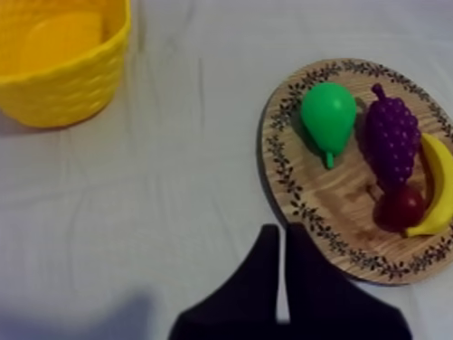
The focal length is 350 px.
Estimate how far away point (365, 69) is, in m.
0.510
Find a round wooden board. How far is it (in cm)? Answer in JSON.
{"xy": [333, 217], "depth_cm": 40.5}
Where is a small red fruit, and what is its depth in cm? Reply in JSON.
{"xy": [401, 207], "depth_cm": 39.0}
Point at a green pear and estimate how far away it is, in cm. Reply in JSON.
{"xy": [328, 114], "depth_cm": 40.1}
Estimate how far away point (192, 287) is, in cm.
33.8
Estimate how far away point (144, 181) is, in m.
0.377
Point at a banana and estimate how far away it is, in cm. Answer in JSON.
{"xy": [440, 185], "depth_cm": 42.8}
